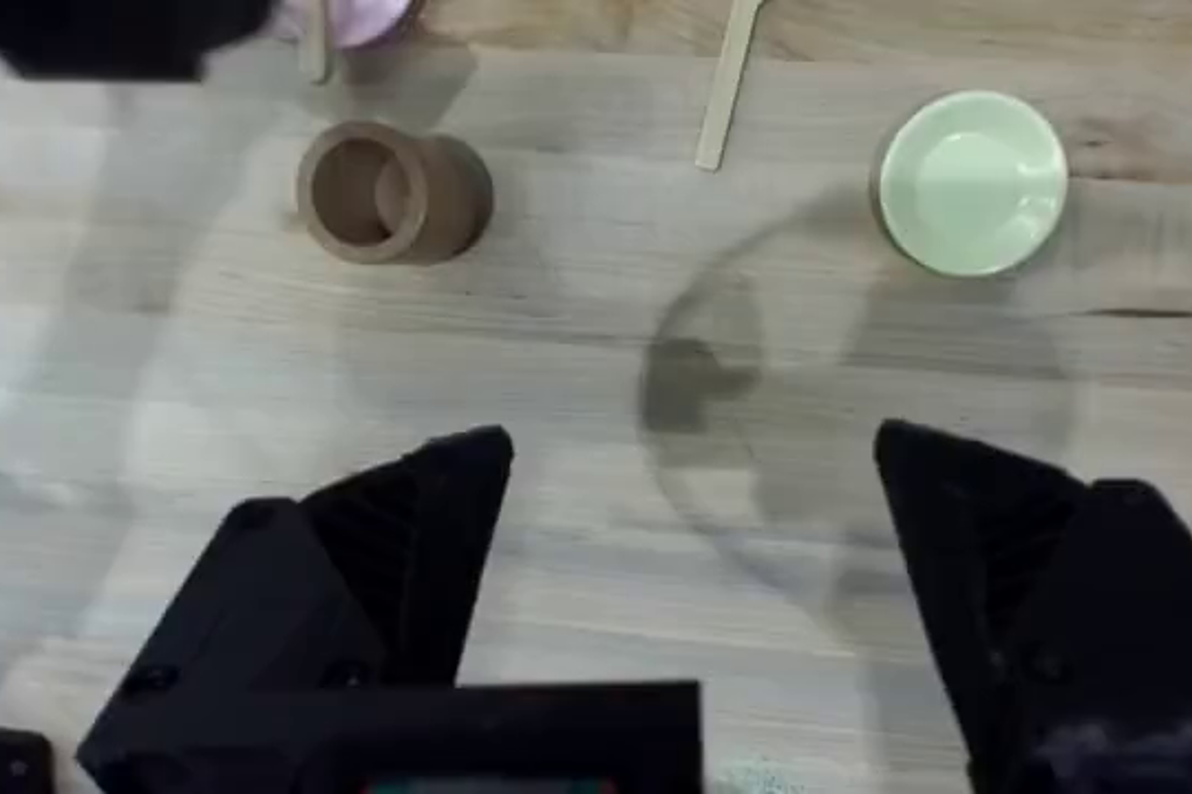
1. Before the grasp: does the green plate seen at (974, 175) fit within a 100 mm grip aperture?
Yes.
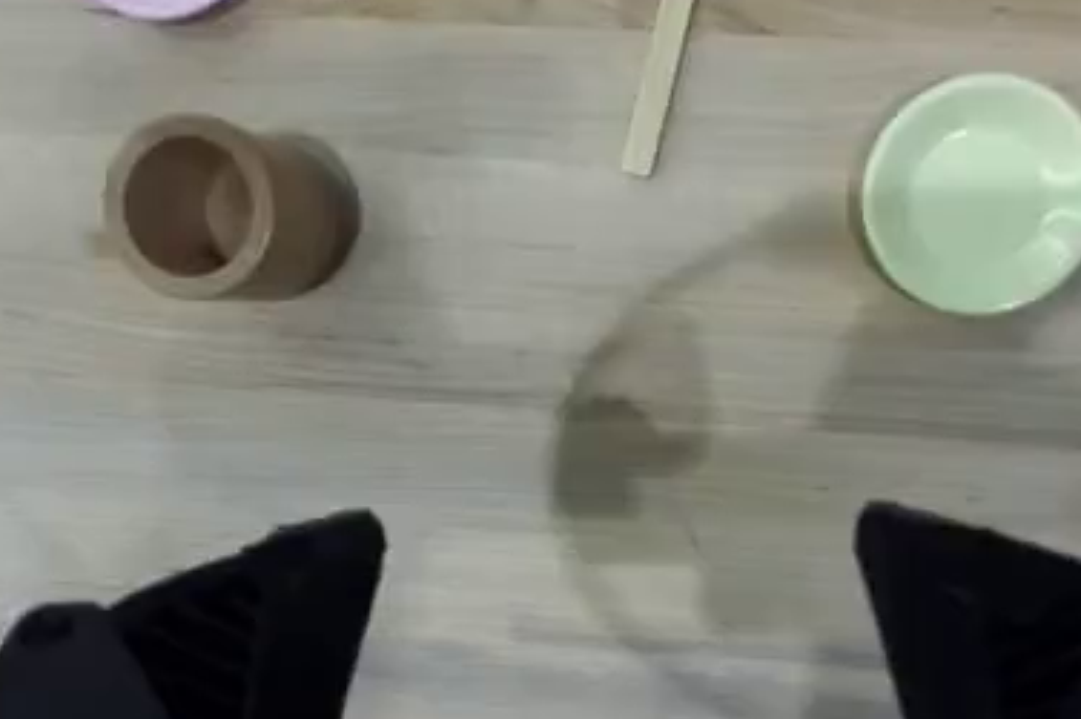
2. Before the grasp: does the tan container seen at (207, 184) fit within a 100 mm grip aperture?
Yes.
